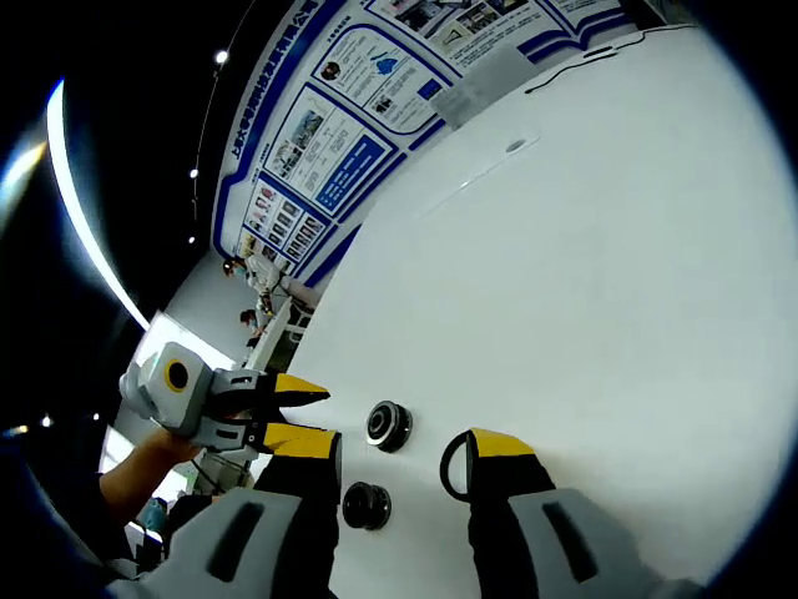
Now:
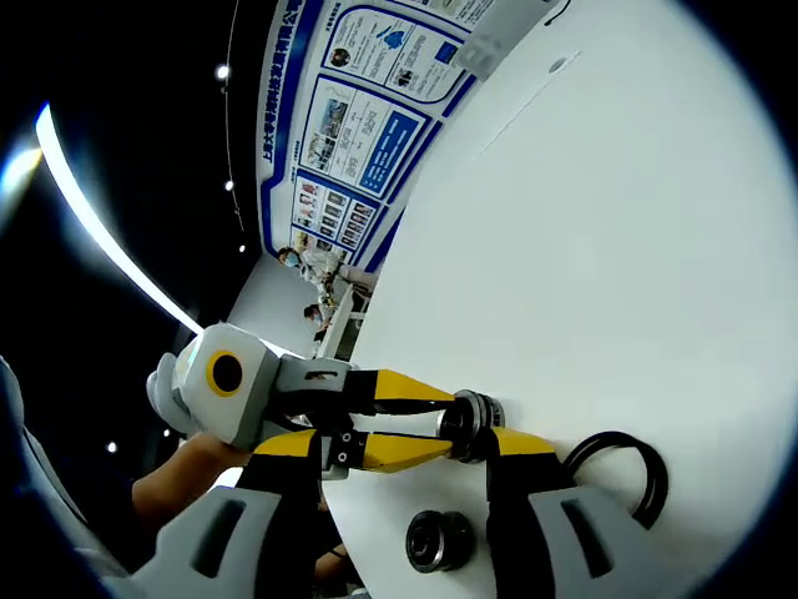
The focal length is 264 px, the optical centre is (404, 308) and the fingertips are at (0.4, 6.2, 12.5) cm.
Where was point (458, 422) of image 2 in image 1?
[382, 420]
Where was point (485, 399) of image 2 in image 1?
[400, 409]
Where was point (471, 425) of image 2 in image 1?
[388, 426]
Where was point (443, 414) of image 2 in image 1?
[372, 415]
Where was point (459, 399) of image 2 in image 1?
[382, 407]
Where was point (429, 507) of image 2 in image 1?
[360, 479]
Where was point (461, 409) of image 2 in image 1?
[385, 412]
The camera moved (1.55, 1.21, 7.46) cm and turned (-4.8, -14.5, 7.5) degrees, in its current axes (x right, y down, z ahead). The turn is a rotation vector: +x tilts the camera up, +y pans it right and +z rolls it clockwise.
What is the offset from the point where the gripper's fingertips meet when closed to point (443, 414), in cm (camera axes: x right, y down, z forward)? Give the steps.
In image 1: (372, 415)
Lens distortion: too large to triangulate
Depth by eye ≈ 14.9 cm
Right of the camera ≈ 2.4 cm
Down from the camera ≈ 6.4 cm
From the fingertips = (right, down, depth) - fingertips = (2.4, 6.4, 14.9) - (0.4, 6.2, 12.5) = (2.0, 0.2, 2.4) cm
If I closed now, would that point be between the fingertips? no
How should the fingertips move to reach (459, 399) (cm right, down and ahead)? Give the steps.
In image 1: (382, 407)
Lens distortion: too large to triangulate
Depth by eye ≈ 14.0 cm
Right of the camera ≈ 3.1 cm
Down from the camera ≈ 5.1 cm
From the fingertips = (right, down, depth) - fingertips = (3.1, 5.1, 14.0) - (0.4, 6.2, 12.5) = (2.7, -1.1, 1.5) cm
If I closed now, would that point be between the fingertips? maybe
